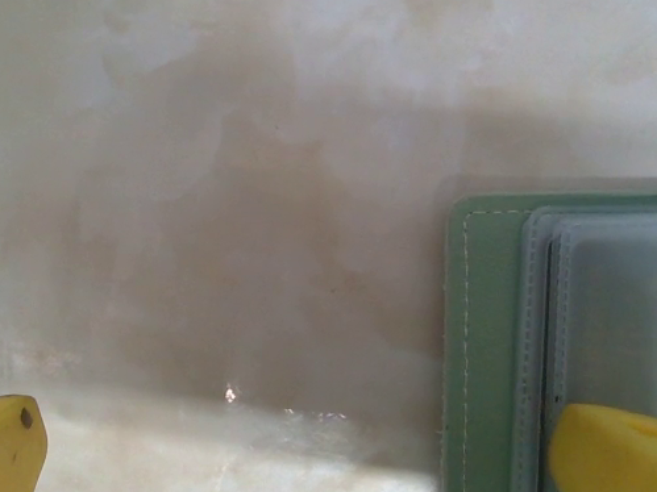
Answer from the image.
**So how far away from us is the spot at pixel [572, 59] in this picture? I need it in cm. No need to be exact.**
roughly 10 cm

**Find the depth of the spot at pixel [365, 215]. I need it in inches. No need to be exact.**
roughly 4 in

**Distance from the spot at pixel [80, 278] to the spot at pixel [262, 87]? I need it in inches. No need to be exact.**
roughly 2 in

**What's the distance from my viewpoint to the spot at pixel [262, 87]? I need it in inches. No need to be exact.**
roughly 4 in

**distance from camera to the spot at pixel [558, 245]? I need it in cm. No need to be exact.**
roughly 10 cm

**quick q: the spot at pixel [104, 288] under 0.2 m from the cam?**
yes

